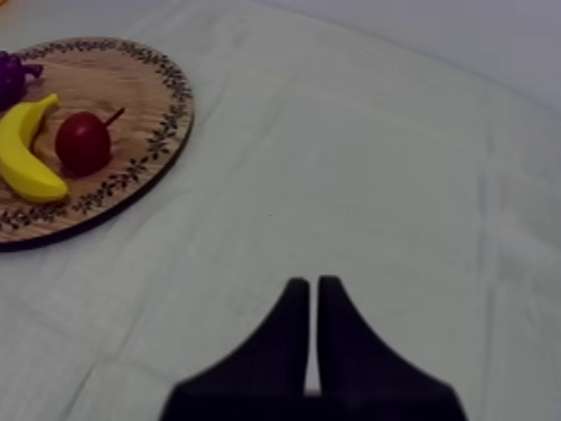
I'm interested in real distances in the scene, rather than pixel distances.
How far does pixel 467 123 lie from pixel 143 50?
398mm

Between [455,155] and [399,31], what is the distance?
0.241 metres

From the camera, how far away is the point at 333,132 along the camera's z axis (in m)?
0.427

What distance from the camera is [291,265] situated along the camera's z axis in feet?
1.043

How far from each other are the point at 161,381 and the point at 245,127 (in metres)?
0.256

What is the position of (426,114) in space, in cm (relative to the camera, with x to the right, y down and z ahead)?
(16.7, -11.2, 47.7)

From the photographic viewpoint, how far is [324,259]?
1.069ft

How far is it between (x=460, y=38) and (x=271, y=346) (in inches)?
23.53

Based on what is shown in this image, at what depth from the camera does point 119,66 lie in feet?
1.498

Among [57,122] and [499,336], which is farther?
[57,122]

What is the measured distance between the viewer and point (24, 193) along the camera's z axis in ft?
1.017

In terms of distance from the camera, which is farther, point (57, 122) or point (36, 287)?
point (57, 122)

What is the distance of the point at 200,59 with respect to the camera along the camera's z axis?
1.609 ft

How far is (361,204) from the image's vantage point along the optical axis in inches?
14.47

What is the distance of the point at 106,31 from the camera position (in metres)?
0.518

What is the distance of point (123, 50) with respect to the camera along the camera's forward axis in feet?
1.568

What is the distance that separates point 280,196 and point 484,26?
40.9 cm

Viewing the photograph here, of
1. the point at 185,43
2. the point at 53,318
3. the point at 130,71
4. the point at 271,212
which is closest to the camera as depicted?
the point at 53,318

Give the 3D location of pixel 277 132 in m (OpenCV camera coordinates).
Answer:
(-0.004, -0.075, 0.417)

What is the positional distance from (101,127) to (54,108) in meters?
0.110

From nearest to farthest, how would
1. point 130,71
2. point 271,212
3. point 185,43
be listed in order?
point 271,212 → point 130,71 → point 185,43

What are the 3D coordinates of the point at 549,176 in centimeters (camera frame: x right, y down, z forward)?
(31.3, -4.1, 43.9)

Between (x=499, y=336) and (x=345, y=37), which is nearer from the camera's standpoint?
(x=499, y=336)
